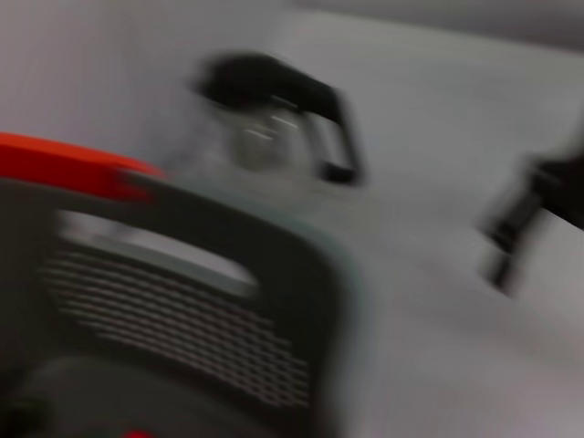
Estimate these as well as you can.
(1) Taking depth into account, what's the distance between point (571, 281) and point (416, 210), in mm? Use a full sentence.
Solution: Between point (571, 281) and point (416, 210), the distance is 137 mm.
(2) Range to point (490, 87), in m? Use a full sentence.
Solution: The z-distance from the camera to point (490, 87) is 0.631 m.
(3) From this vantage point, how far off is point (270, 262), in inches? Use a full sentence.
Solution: The distance between the lens and point (270, 262) is 9.8 in.
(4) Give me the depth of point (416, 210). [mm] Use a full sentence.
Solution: The distance from the camera to point (416, 210) is 505 mm.
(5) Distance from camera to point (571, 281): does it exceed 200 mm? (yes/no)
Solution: Yes
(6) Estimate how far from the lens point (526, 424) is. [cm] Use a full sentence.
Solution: Point (526, 424) lies at roughly 36.9 cm from the camera.
